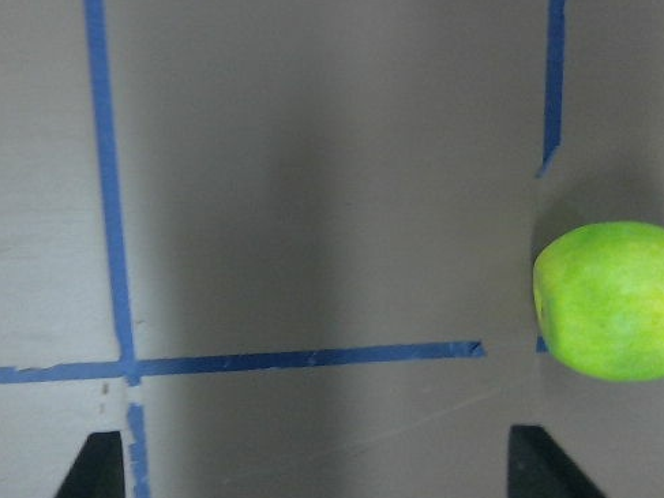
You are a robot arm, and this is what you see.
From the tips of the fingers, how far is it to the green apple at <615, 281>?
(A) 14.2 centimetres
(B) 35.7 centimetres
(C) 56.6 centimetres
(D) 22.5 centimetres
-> D
